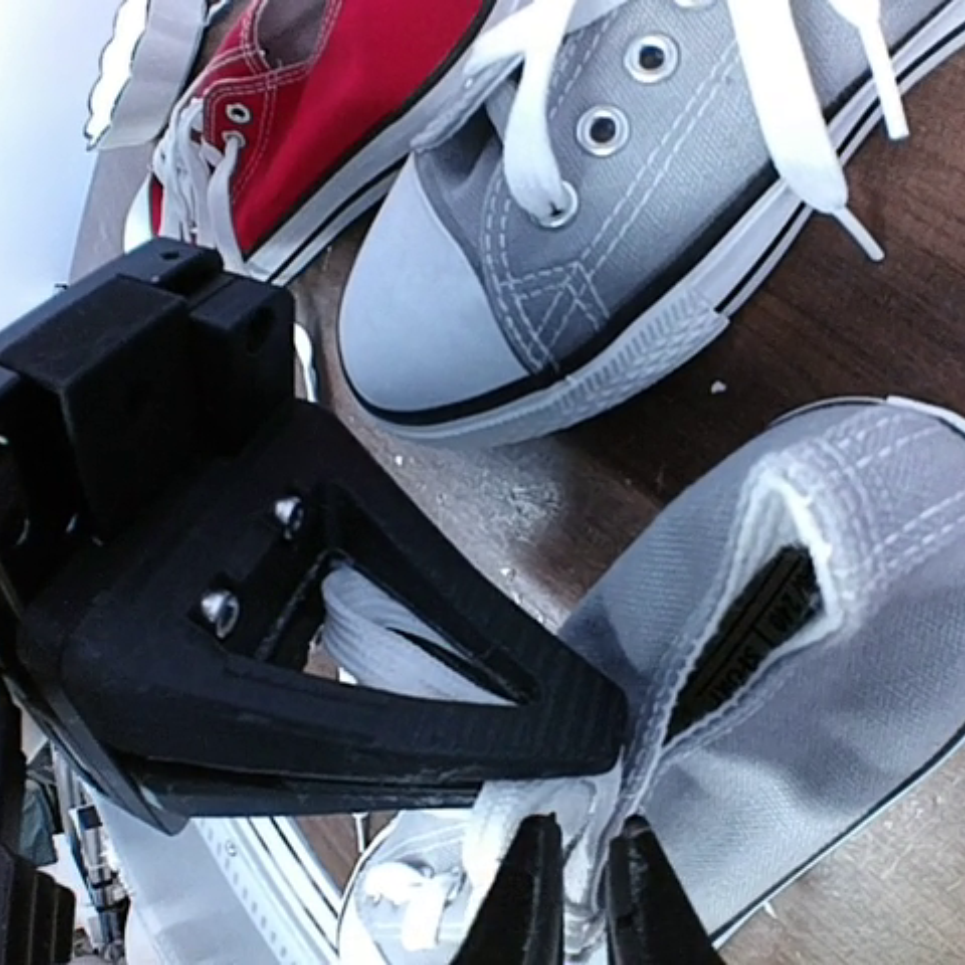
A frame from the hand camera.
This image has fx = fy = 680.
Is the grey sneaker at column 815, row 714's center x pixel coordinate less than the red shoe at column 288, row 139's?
no
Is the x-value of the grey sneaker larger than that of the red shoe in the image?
yes
